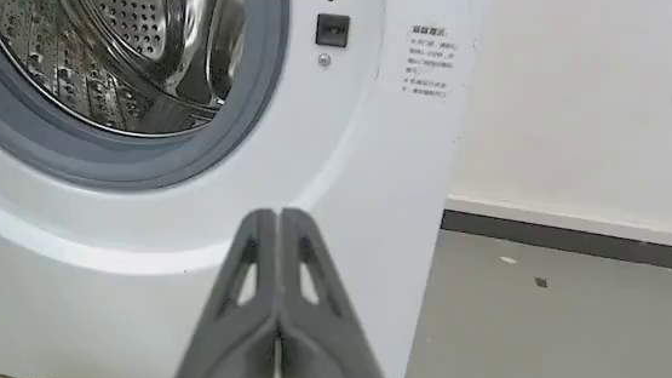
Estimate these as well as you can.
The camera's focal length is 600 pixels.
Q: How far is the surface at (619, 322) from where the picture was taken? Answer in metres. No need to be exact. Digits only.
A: 0.91
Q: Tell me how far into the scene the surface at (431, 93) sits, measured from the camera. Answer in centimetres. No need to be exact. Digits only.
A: 41
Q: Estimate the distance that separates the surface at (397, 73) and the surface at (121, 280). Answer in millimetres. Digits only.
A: 327
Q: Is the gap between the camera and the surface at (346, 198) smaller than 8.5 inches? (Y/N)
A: N
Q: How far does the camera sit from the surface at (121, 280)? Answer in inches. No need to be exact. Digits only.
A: 22
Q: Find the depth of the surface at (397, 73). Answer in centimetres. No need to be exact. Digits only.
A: 41
